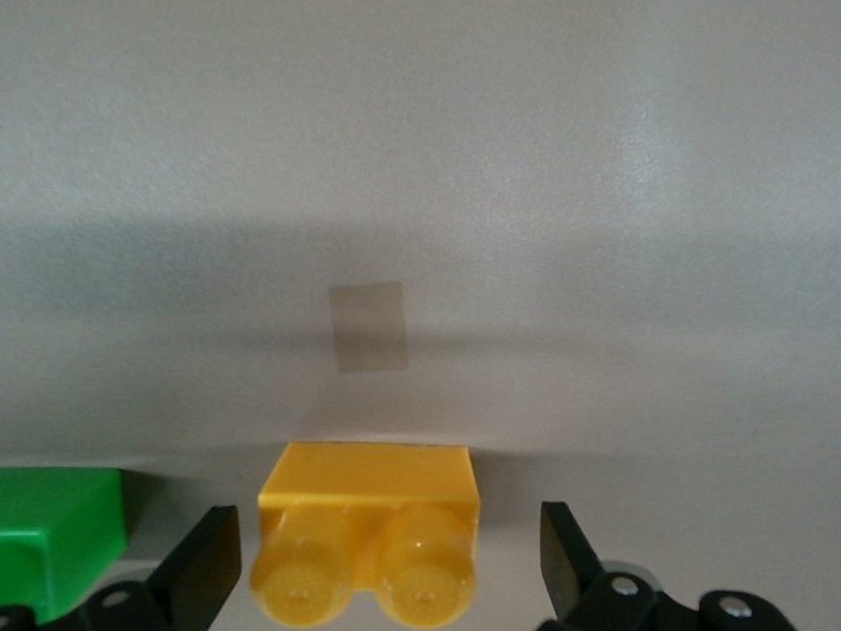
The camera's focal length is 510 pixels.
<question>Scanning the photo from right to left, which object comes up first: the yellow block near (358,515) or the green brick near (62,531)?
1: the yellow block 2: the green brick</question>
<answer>1: the yellow block</answer>
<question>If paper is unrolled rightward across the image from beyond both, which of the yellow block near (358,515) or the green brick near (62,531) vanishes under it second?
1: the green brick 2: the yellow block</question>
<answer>2: the yellow block</answer>
